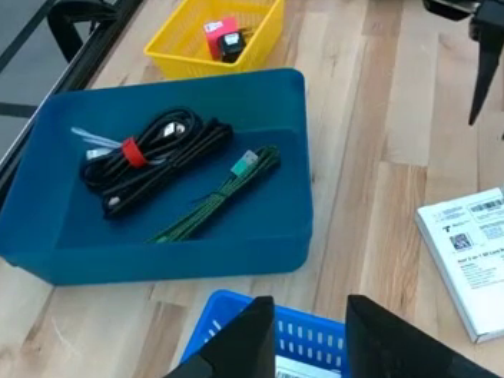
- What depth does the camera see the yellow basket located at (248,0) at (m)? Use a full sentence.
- Seen from the camera, the yellow basket located at (248,0) lies at a depth of 0.57 metres.
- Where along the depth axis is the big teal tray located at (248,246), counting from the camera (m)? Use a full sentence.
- The z-distance from the camera to the big teal tray located at (248,246) is 0.35 metres.
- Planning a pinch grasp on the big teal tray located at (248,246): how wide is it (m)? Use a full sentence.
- Measured across, the big teal tray located at (248,246) comes to 0.26 metres.
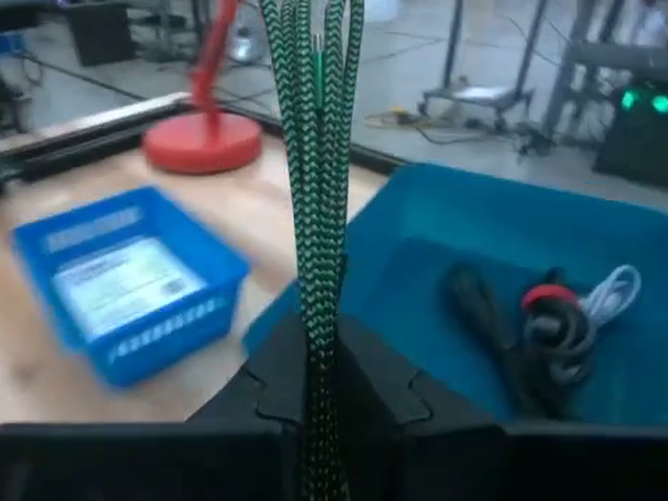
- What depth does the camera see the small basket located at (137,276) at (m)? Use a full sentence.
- Seen from the camera, the small basket located at (137,276) lies at a depth of 0.34 metres.
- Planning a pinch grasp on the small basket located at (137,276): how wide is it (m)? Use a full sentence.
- Measured across, the small basket located at (137,276) comes to 0.12 metres.
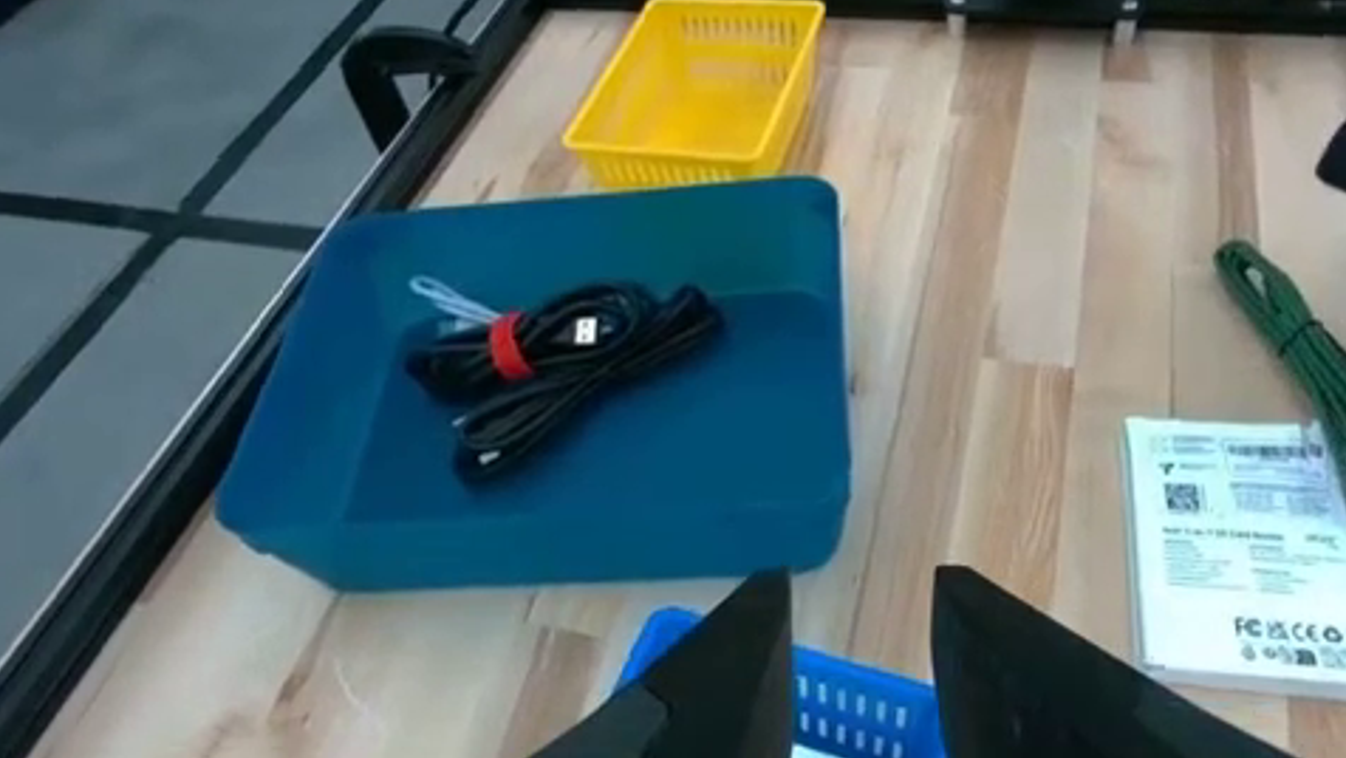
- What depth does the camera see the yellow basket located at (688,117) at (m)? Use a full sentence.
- Seen from the camera, the yellow basket located at (688,117) lies at a depth of 0.60 metres.
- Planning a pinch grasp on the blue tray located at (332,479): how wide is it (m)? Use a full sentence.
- Measured across, the blue tray located at (332,479) comes to 0.26 metres.
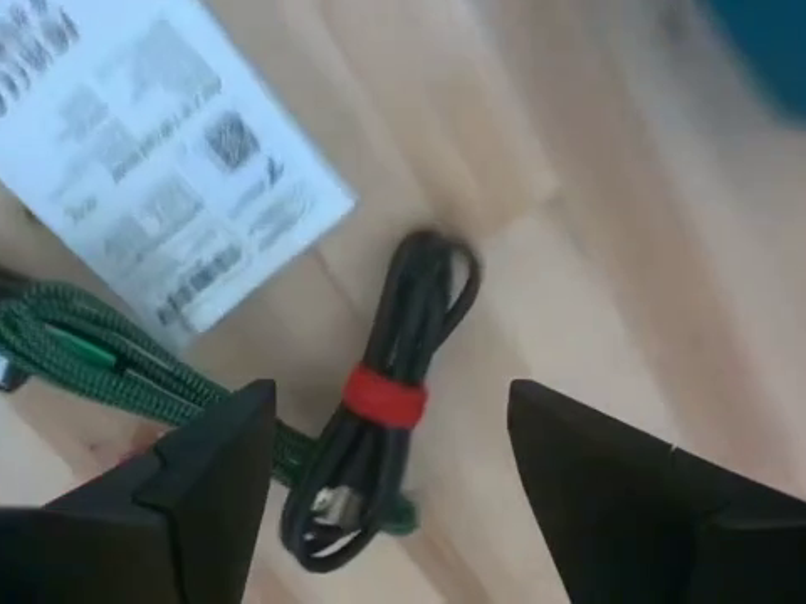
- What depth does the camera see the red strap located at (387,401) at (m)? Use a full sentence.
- Seen from the camera, the red strap located at (387,401) lies at a depth of 0.18 metres.
